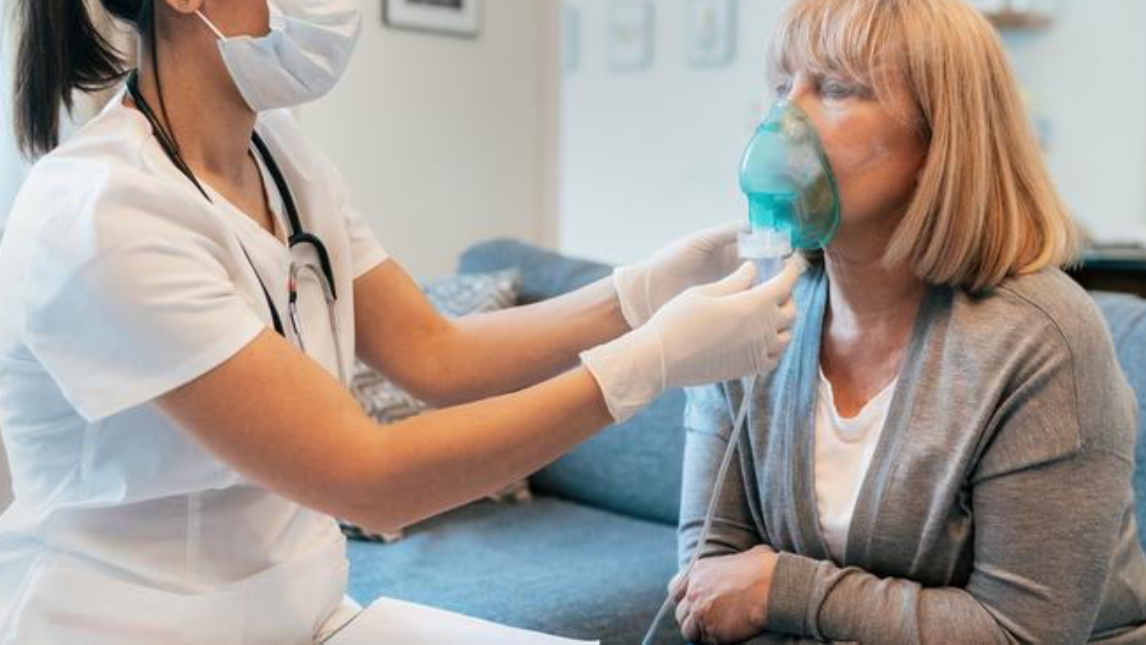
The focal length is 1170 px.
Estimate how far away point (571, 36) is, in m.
5.984
